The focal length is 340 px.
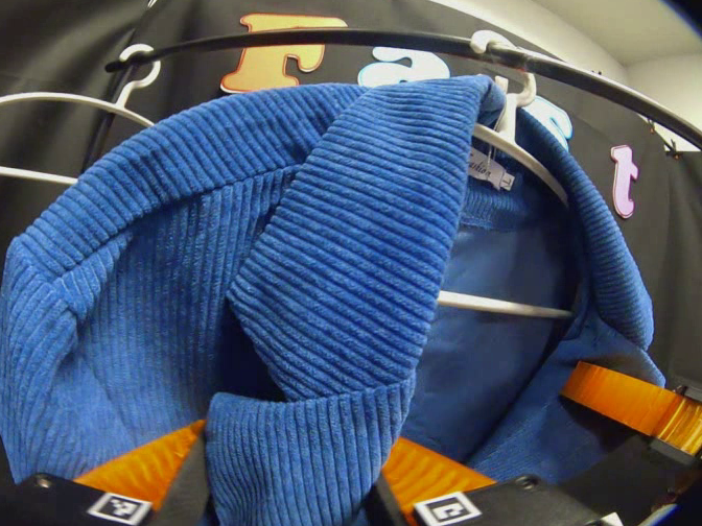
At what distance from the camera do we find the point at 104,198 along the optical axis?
0.084 metres

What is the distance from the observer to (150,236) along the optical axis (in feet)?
0.321

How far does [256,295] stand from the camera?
9.8 centimetres

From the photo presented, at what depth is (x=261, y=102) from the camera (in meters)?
0.103

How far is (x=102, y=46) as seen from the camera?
1.561 feet

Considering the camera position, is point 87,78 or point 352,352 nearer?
point 352,352

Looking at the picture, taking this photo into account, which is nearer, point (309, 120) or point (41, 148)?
point (309, 120)

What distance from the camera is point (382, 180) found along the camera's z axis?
0.301 feet

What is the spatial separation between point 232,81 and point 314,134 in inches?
27.36

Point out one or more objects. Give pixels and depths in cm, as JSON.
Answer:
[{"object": "blue corduroy jacket", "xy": [164, 282], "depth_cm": 10.3}]

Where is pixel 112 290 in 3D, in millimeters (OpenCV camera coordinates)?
(-83, 11, 95)

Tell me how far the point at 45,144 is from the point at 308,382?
0.765 m

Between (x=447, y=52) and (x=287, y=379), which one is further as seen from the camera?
(x=447, y=52)

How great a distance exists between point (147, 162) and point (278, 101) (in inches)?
2.06

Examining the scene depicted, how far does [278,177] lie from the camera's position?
0.351 ft

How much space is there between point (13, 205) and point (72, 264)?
640 millimetres

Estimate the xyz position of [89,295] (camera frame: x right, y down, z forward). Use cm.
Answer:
(-8.4, 1.3, 8.4)

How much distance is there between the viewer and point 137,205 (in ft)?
0.295
